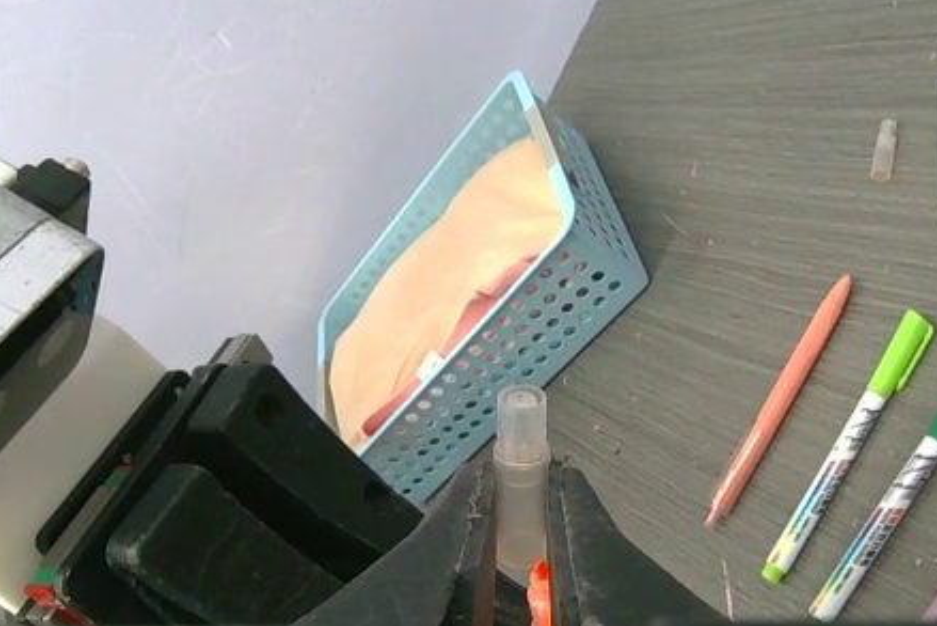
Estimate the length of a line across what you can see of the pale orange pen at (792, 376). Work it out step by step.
Physical size ≈ 14.4 cm
Edges: (710, 523), (849, 276)
Size in pixels = √((849 - 710)² + (523 - 276)²) = 283 px
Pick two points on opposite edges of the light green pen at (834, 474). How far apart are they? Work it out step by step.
Physical size ≈ 13.8 cm
Edges: (774, 581), (923, 317)
Size in pixels = √((923 - 774)² + (581 - 317)²) = 303 px
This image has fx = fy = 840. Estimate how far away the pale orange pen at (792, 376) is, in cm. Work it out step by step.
Depth = focal length × physical size / size in pixels = 840 × 14.4 / 283 = 42.7 cm
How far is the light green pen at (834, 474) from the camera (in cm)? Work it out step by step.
Depth = focal length × physical size / size in pixels = 840 × 13.8 / 303 = 38.3 cm
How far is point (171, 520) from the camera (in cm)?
15.6
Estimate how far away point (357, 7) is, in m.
0.719
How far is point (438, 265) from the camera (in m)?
0.630
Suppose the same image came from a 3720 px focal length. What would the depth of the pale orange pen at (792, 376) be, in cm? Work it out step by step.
Depth = focal length × physical size / size in pixels = 3720 × 14.4 / 283 = 189.3 cm
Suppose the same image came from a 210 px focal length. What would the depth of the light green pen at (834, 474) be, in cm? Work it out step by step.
Depth = focal length × physical size / size in pixels = 210 × 13.8 / 303 = 9.6 cm
